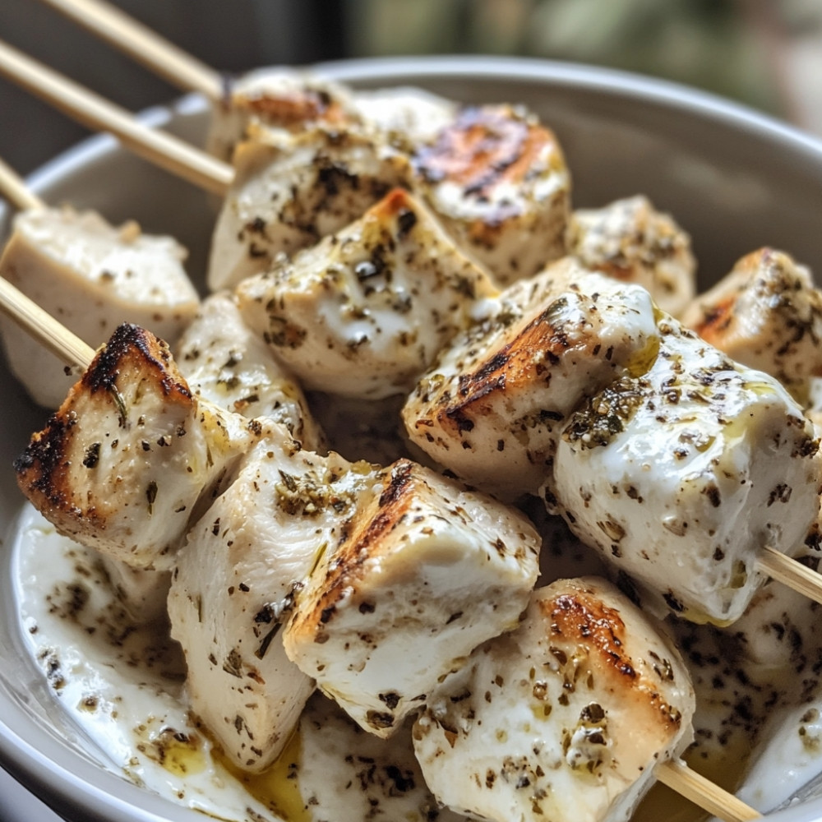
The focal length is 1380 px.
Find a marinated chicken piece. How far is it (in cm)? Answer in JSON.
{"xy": [257, 591], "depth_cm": 23.9}
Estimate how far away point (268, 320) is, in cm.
27.1
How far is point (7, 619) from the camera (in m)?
0.26
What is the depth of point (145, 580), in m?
0.27
